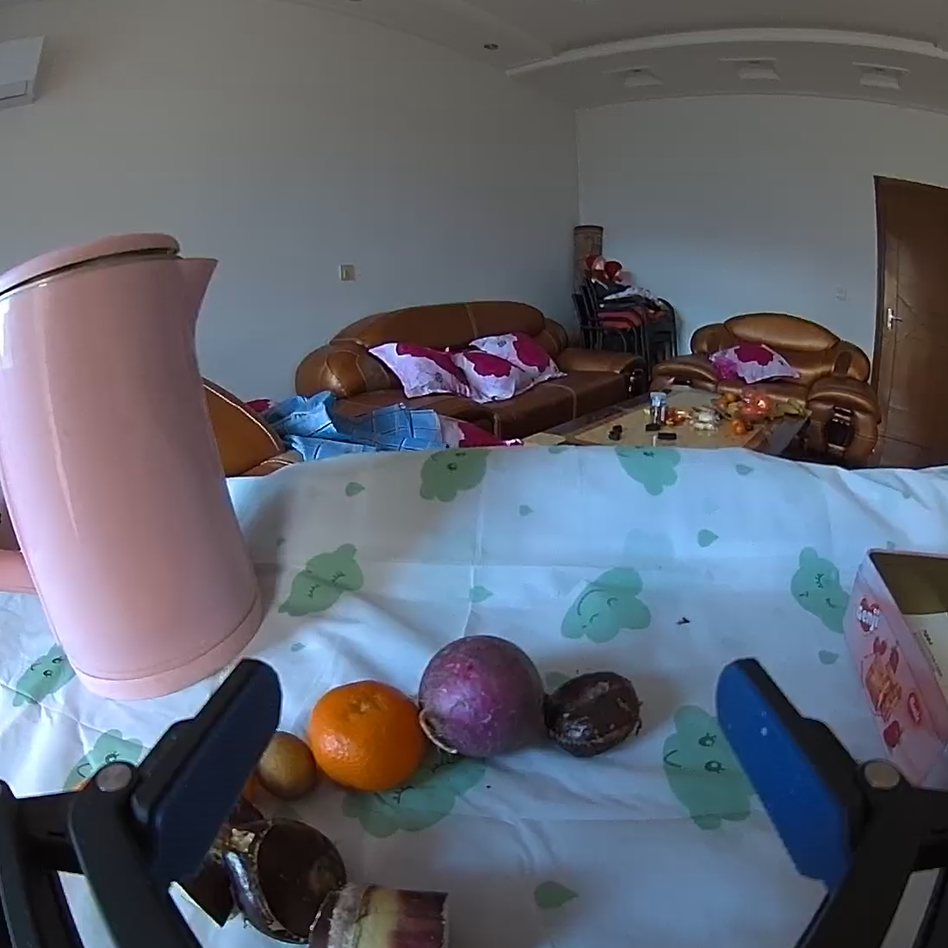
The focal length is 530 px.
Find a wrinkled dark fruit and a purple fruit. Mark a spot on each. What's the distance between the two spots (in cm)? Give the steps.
Wrinkled dark fruit: pixel (595, 711), depth: about 19.7 cm
Purple fruit: pixel (480, 687), depth: about 18.6 cm
Gap across the image: about 4.8 cm
Depth gap = 19.7 - 18.6 = 1.1 cm
Total distance = sqrt(gap across the image^2 + depth gap^2) = sqrt(4.8^2 + 1.1^2) = 4.9 cm
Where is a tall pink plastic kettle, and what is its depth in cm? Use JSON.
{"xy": [78, 342], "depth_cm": 16.8}
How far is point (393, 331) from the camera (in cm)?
264.9
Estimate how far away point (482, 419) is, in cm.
224.6
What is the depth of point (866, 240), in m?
2.882
